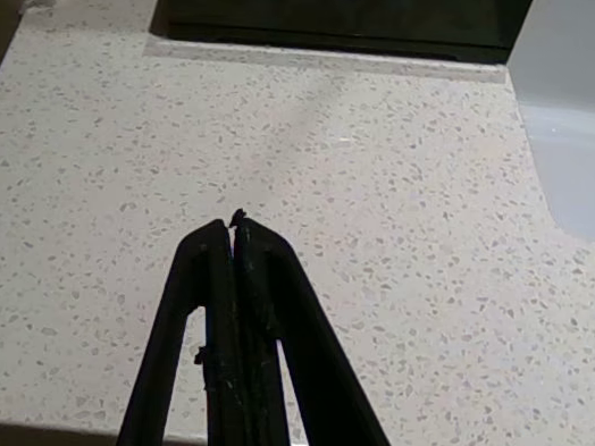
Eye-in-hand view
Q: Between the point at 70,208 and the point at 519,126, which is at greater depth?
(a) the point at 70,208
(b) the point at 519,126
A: (b) the point at 519,126
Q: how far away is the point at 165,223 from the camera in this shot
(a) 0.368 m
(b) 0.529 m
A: (a) 0.368 m
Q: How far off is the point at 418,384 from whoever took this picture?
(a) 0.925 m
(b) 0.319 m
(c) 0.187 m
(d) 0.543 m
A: (b) 0.319 m
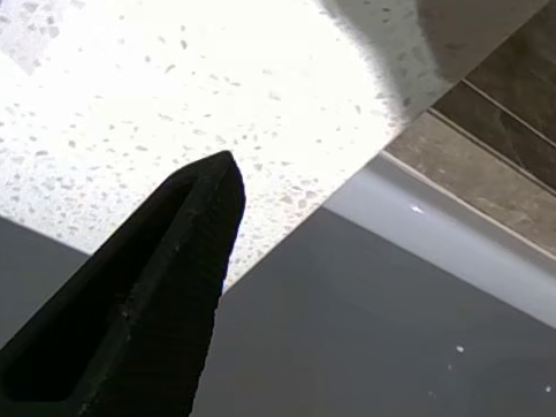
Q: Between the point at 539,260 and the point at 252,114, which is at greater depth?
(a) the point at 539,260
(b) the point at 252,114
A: (a) the point at 539,260
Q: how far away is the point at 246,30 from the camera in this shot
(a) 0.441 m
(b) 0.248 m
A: (b) 0.248 m
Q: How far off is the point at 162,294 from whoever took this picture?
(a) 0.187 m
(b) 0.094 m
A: (b) 0.094 m
